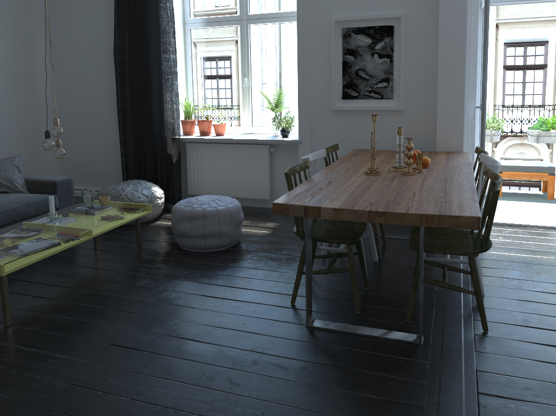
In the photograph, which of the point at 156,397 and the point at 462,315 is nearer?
the point at 156,397

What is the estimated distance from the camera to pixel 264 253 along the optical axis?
402 cm

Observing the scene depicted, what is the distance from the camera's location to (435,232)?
299 centimetres

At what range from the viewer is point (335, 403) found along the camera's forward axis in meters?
2.20

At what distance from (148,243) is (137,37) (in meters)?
2.38

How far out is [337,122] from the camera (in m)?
4.84

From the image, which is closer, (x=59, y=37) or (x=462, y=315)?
(x=462, y=315)

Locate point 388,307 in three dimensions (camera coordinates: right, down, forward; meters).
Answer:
(0.66, 0.59, 3.05)

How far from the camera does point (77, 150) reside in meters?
6.01

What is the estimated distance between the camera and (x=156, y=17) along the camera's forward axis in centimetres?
508

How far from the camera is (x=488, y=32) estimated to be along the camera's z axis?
4105 millimetres

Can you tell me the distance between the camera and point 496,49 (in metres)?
11.5

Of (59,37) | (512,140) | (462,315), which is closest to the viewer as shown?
(462,315)

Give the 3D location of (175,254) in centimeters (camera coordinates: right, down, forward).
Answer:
(-83, 37, 405)

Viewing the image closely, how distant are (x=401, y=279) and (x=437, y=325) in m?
0.66

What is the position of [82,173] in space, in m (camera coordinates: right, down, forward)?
(-2.40, -0.43, 6.06)

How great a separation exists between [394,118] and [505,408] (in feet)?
9.86

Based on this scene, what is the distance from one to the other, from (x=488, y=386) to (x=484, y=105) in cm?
273

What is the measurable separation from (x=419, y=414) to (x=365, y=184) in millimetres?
1350

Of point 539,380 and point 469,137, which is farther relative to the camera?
point 469,137

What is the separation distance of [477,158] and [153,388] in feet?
9.21

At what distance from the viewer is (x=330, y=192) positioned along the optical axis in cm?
284

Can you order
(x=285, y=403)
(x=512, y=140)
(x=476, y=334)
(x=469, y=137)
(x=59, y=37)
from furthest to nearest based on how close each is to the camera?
(x=512, y=140)
(x=59, y=37)
(x=469, y=137)
(x=476, y=334)
(x=285, y=403)
